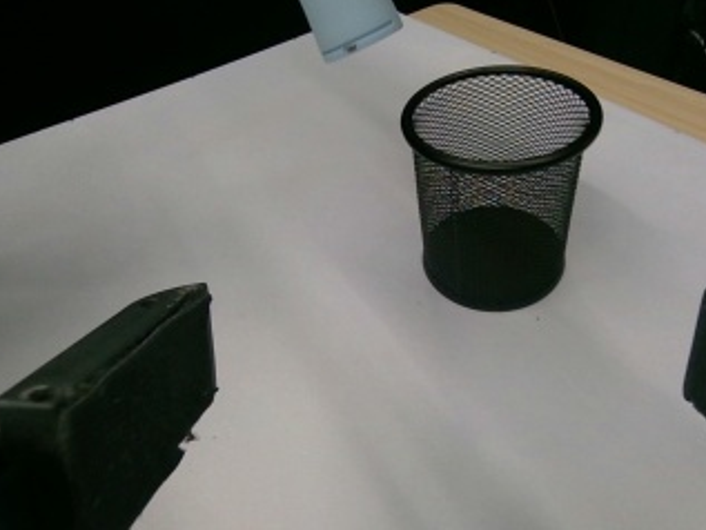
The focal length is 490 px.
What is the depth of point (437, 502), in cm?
20.2
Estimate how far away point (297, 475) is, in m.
0.217
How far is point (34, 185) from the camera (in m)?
0.411
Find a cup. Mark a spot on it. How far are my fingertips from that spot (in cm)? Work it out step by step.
Where the fingertips would meet: at (438, 290), depth ≈ 11.2 cm
Cup: at (502, 183), depth ≈ 20.2 cm
Ahead = object depth - fingertip depth = 20.2 - 11.2 = 9.0 cm
Right of the fingertips ≈ 3.4 cm
Down from the fingertips ≈ -3.9 cm
Distance = sqrt(ahead^2 + right^2 + down^2) = sqrt(9.0^2 + 3.4^2 + (-3.9)^2) = 10.4 cm
